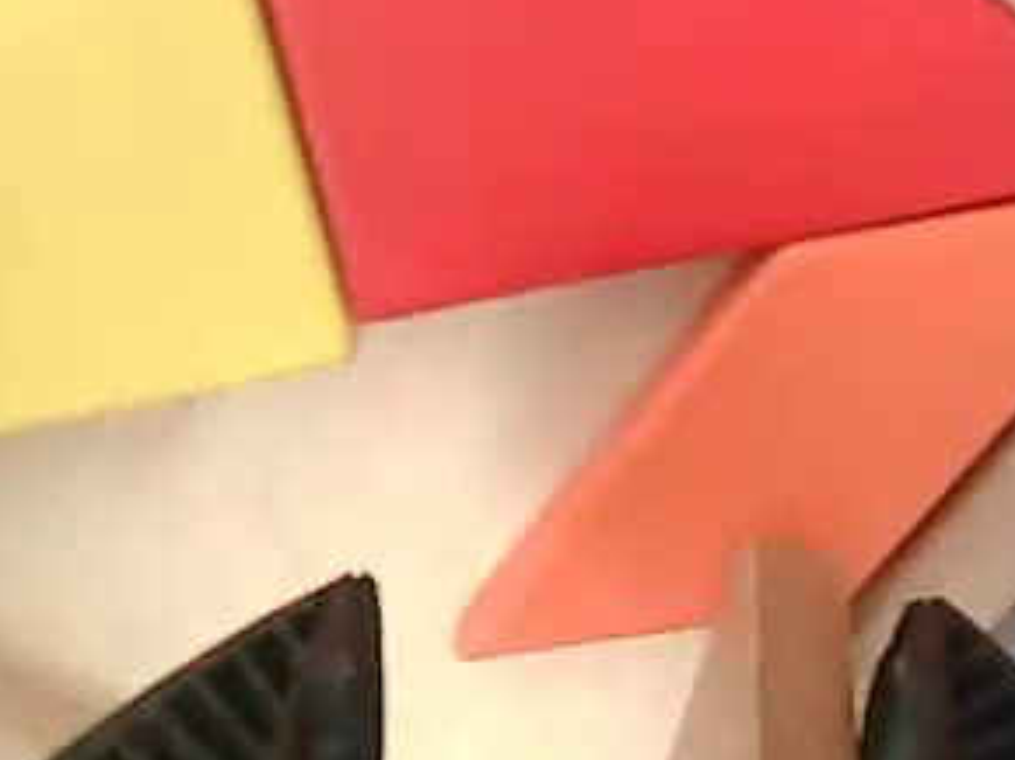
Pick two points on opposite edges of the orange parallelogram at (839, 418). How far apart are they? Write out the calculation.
Actual size ≈ 2.7 cm
Edges: (710, 300), (935, 505)
Apparent size = √((935 − 710)² + (505 − 300)²) = 304 px
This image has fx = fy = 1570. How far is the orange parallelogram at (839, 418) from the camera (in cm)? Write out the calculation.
Distance from the camera = focal length × actual size ÷ apparent size = 1570 × 2.7 ÷ 304 = 13.9 cm
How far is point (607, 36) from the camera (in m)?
0.122
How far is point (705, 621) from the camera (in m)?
0.142
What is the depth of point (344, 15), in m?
0.122
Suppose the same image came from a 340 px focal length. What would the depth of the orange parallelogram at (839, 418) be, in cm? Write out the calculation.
Distance from the camera = focal length × actual size ÷ apparent size = 340 × 2.7 ÷ 304 = 3.0 cm
